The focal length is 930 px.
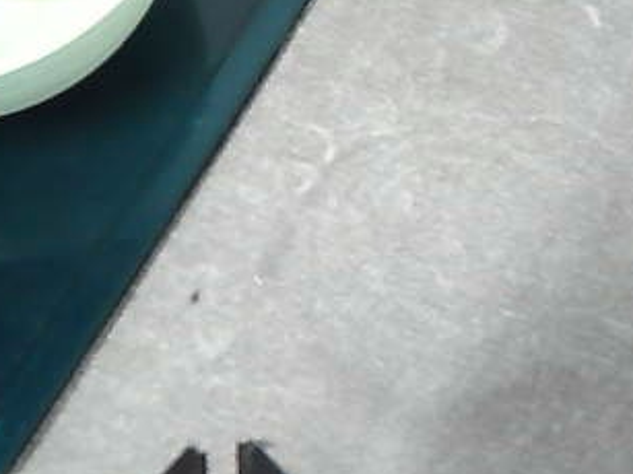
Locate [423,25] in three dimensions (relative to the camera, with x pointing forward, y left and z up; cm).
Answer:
(28.4, -3.1, 6.3)

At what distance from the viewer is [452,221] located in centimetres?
26.4

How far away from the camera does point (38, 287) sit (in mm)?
245

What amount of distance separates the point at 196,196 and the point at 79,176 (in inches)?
1.32

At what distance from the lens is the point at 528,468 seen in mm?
242

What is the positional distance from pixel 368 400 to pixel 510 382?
0.04m

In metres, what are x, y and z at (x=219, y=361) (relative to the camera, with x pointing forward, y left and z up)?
(0.245, 0.026, -0.033)

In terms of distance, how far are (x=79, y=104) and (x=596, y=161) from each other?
148 millimetres

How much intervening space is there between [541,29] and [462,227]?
68 millimetres

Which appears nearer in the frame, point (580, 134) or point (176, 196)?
point (176, 196)

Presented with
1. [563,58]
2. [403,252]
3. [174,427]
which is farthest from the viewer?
[563,58]

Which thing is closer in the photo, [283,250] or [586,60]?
[283,250]

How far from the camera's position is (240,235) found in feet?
0.84

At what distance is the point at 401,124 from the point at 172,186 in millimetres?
69

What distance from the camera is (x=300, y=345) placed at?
24.8cm

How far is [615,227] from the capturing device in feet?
0.87

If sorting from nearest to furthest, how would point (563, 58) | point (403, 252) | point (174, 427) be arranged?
point (174, 427), point (403, 252), point (563, 58)

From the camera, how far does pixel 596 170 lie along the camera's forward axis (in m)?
0.27

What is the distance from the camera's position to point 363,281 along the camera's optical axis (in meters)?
0.26

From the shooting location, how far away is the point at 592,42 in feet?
0.94

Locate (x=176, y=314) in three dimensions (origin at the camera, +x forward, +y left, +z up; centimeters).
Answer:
(24.9, 3.8, -2.1)

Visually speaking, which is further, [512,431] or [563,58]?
[563,58]

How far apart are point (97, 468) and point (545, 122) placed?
0.16 m
